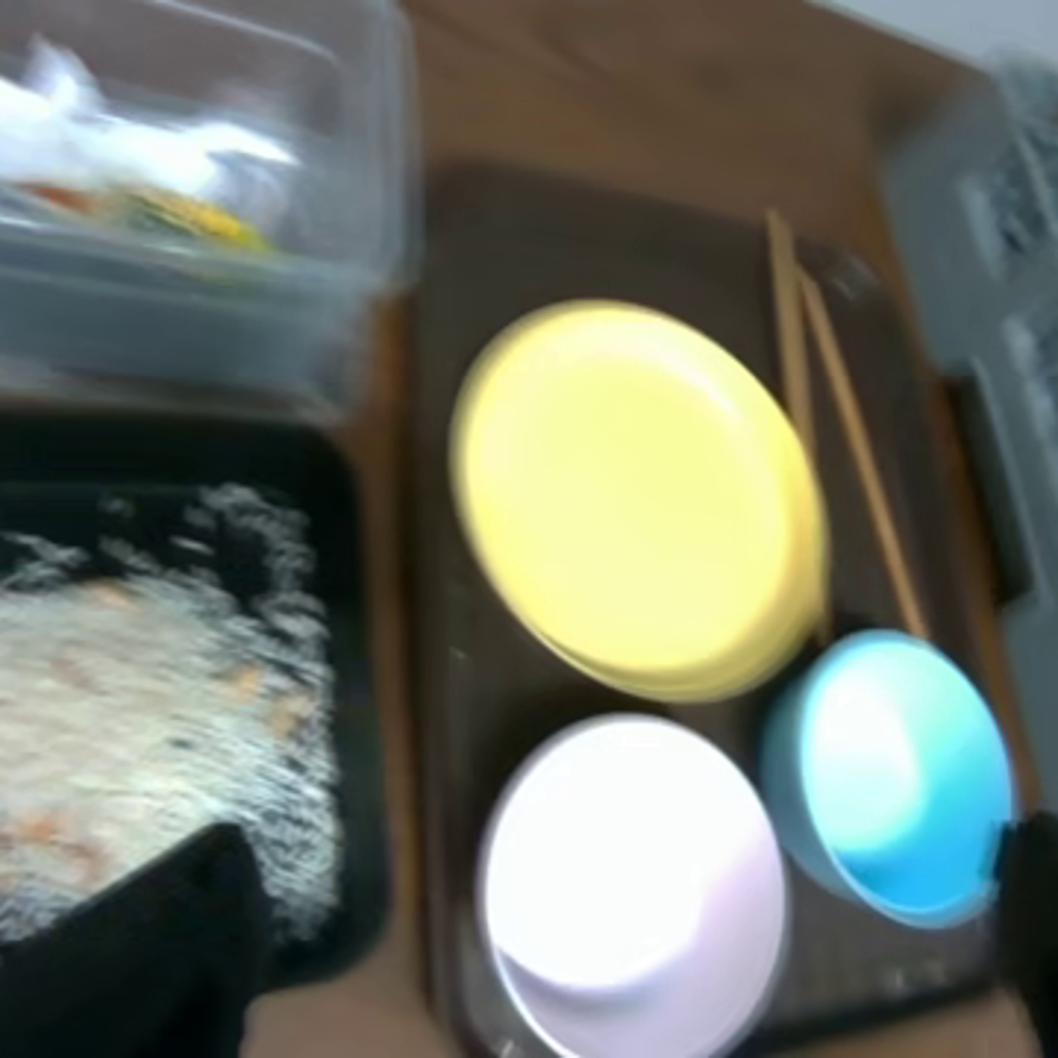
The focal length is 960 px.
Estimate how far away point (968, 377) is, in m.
0.56
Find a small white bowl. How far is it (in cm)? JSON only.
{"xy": [630, 877], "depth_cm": 37.1}
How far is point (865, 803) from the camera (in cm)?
43.7
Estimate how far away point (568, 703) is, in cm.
39.7
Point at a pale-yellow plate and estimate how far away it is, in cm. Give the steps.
Position in the image: (630, 468)
Opposite edges: (487, 349), (789, 651)
Apparent size = sqrt((789 - 487)^2 + (651 - 349)^2) = 427 px
Physical size: about 19.2 cm
Depth = focal length * physical size / apparent size = 960 * 19.2 / 427 = 43.2 cm
